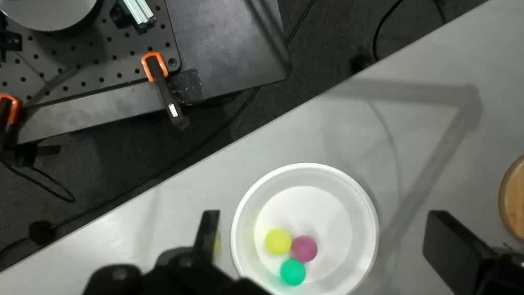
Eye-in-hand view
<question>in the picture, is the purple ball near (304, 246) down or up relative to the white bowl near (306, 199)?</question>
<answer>Down.</answer>
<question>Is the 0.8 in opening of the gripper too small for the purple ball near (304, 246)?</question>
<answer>Yep.</answer>
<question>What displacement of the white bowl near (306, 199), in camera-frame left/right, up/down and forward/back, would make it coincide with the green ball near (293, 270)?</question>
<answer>Left: 1 in, down: 4 in and back: 1 in.</answer>
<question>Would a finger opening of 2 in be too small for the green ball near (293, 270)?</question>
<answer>Nope.</answer>
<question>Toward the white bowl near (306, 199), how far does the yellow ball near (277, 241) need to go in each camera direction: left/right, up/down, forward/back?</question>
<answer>Right: 2 in, up: 2 in and forward: 1 in.</answer>
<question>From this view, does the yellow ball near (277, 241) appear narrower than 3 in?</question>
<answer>Yep.</answer>
